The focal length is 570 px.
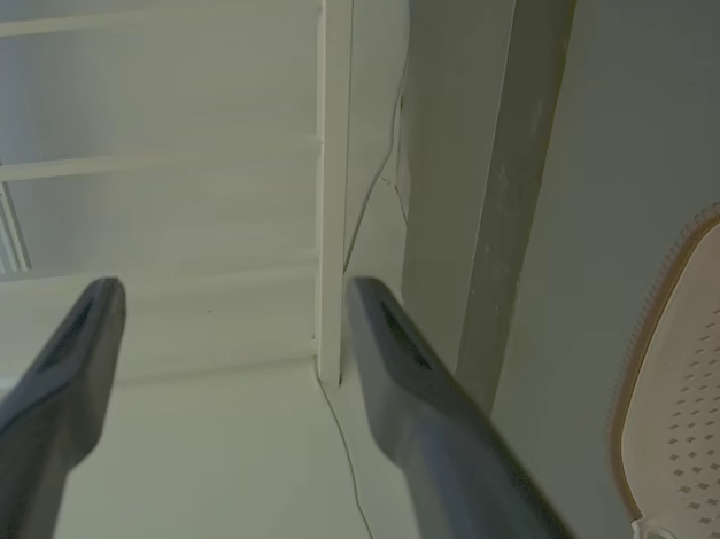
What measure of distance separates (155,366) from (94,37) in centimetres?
58.1

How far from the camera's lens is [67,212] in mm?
964

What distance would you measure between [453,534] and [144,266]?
3.457 feet

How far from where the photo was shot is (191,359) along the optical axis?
0.974 meters

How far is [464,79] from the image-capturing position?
31.04 inches

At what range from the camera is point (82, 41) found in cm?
84.2

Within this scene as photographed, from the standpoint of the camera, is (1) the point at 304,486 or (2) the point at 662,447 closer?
(2) the point at 662,447

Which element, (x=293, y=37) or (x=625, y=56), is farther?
(x=293, y=37)

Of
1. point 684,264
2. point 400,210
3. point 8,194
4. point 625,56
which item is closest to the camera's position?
point 684,264

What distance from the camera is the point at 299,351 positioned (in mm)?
1025

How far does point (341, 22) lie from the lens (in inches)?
28.95

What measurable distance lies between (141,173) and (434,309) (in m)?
0.573

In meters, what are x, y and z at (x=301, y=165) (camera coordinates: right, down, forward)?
(-0.110, -0.198, 1.073)

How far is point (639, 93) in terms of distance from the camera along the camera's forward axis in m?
0.623

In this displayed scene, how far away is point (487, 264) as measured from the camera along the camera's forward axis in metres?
0.840

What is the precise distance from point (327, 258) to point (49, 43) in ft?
1.922

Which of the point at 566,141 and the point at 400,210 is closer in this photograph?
the point at 566,141

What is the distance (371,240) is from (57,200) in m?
0.606

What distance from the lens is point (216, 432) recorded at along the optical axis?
984 millimetres

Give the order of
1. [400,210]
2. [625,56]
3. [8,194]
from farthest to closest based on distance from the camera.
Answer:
[400,210]
[8,194]
[625,56]

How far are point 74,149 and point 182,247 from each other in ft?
0.897

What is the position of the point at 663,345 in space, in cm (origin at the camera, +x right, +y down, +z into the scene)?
(21.5, 5.5, 47.3)

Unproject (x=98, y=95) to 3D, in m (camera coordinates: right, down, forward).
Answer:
(-0.447, -0.305, 0.895)
